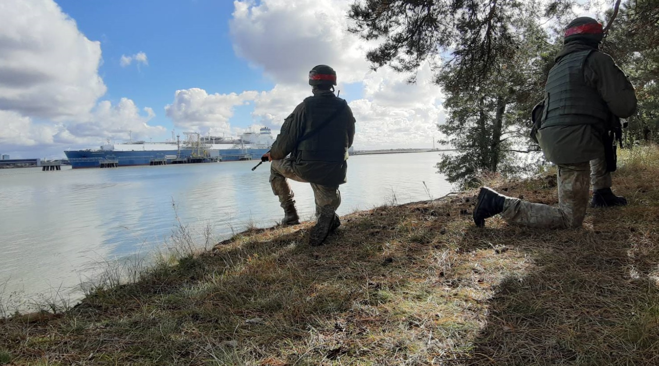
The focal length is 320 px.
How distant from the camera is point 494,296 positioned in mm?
1871

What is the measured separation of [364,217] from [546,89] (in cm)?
258

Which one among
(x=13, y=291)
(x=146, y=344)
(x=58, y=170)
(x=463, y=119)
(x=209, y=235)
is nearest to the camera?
(x=146, y=344)

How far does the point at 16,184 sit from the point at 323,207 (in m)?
32.2

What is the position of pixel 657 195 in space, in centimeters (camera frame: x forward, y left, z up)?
(359, -364, -14)

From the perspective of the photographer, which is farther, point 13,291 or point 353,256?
point 13,291

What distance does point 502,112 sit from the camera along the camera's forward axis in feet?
53.8

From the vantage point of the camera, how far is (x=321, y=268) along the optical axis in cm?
266

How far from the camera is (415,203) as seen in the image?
5.70m

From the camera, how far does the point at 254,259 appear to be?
3.03m

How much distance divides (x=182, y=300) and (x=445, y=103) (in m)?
17.4

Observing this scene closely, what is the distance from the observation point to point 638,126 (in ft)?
31.3

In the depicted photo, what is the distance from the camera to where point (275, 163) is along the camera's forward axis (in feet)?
14.6

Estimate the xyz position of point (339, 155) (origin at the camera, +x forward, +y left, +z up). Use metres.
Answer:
(3.93, -0.12, 0.33)

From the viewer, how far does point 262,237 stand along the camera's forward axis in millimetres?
4031

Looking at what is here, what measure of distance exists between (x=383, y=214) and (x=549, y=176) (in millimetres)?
3569

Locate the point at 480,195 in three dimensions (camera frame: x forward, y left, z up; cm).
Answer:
(331, -154, -12)

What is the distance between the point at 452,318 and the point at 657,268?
146cm

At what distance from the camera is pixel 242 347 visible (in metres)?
1.59

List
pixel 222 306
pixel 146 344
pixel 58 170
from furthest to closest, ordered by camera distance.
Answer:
pixel 58 170
pixel 222 306
pixel 146 344

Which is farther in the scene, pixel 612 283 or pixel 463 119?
pixel 463 119

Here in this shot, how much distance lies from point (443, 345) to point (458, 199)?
13.2ft

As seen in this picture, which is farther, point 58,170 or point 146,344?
point 58,170
